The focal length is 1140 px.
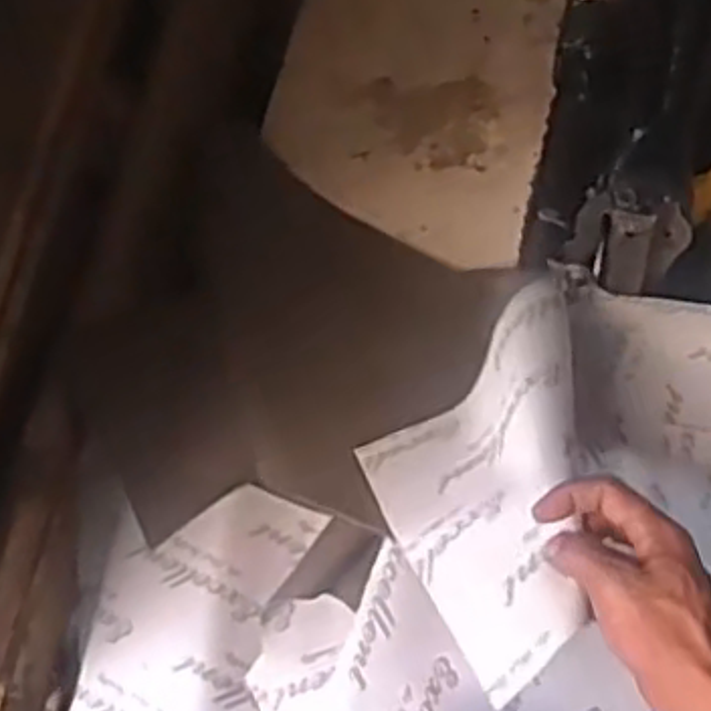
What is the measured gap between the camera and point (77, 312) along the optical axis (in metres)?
0.92

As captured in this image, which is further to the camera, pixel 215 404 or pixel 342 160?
pixel 342 160

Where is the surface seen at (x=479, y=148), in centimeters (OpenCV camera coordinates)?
(10.7, -17.9, 97.4)

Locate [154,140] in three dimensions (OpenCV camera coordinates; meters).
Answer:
(-0.177, -0.190, 1.014)

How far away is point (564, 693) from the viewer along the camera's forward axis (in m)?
0.78

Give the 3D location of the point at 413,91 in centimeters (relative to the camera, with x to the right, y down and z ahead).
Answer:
(5.1, -23.1, 99.3)

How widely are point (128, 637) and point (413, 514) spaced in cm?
26.1

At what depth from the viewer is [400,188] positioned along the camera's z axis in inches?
37.91

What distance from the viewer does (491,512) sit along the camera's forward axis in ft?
2.23

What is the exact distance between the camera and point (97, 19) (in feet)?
3.00

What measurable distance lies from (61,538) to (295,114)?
1.339 feet

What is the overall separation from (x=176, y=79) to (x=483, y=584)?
60.3cm

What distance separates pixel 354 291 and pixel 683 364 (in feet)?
0.88

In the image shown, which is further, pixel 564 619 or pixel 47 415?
pixel 47 415

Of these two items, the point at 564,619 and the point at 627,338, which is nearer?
the point at 564,619

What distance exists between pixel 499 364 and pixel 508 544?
14.2 centimetres

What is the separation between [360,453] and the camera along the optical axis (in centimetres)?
78.0

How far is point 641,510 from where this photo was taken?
0.61 metres

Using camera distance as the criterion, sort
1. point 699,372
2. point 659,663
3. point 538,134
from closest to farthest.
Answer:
point 659,663 → point 699,372 → point 538,134

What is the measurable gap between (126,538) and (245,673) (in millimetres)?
146

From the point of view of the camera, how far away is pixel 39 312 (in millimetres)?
919

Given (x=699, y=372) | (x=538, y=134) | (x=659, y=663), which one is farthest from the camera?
(x=538, y=134)

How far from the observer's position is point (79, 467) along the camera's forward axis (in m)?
0.96
